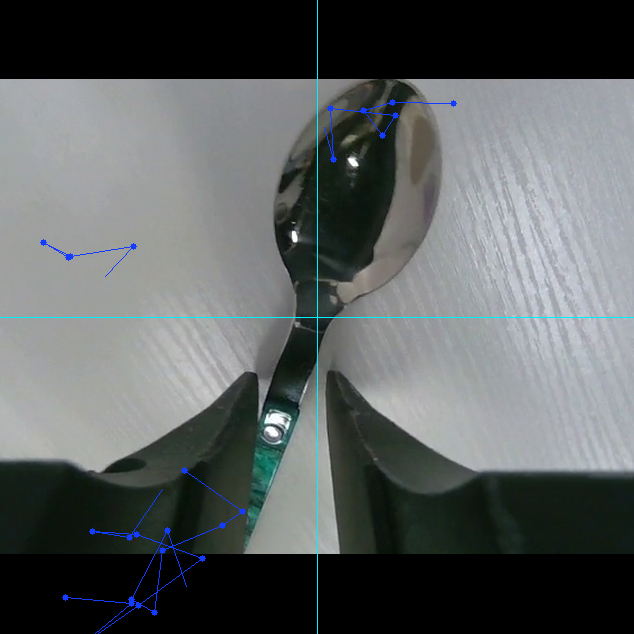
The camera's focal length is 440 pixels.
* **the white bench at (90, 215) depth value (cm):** 13.6
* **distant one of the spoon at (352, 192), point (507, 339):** point (507, 339)
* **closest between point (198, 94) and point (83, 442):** point (198, 94)
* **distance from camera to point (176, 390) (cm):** 15.8
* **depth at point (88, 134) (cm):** 12.7
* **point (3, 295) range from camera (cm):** 15.0
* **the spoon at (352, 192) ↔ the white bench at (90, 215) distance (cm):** 8.6
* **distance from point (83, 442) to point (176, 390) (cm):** 5.1
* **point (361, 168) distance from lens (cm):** 10.6
